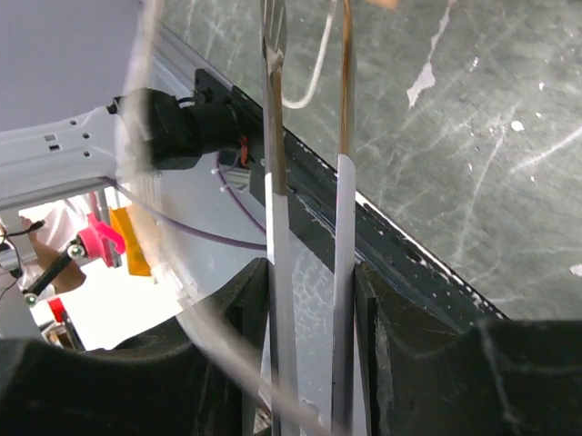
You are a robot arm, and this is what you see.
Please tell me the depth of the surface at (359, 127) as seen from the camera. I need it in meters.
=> From the viewpoint of this photo, the surface at (359, 127) is 0.369 m away.
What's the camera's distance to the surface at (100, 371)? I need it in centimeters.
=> The surface at (100, 371) appears at a camera distance of 4.6 cm.
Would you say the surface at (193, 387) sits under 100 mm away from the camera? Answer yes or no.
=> yes
